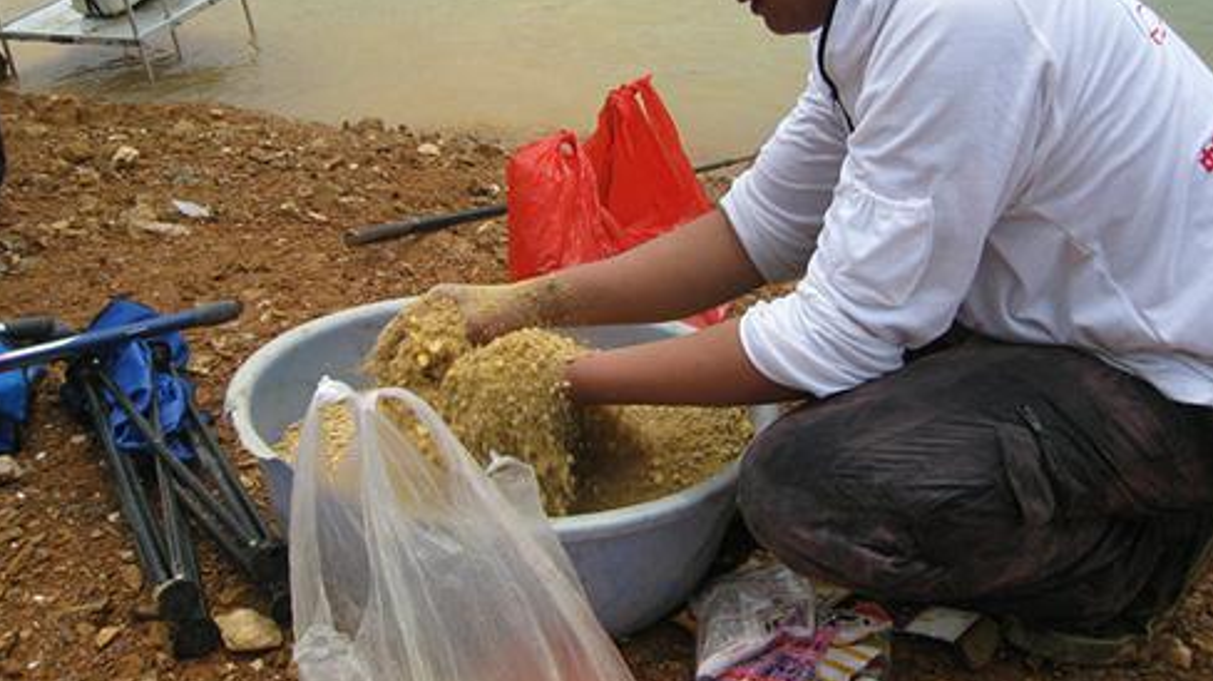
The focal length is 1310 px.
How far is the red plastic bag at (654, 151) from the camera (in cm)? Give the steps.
Opposite edges: (606, 96), (672, 228)
Actual span ≈ 33.6 cm
Span in pixels = sqrt((672 - 606)^2 + (228 - 96)^2) = 148 px
Distance from the camera = focal length * actual span / span in pixels = 1310 * 33.6 / 148 = 297.4 cm
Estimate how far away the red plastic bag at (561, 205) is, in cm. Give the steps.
Opposite edges: (561, 131), (561, 269)
Actual span ≈ 30.3 cm
Span in pixels = 269 - 131 = 138 px
Distance from the camera = focal length * actual span / span in pixels = 1310 * 30.3 / 138 = 287.6 cm
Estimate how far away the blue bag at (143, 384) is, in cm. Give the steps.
Opposite edges: (117, 297), (148, 454)
Actual span ≈ 30.7 cm
Span in pixels = sqrt((148 - 117)^2 + (454 - 297)^2) = 160 px
Distance from the camera = focal length * actual span / span in pixels = 1310 * 30.7 / 160 = 251.4 cm
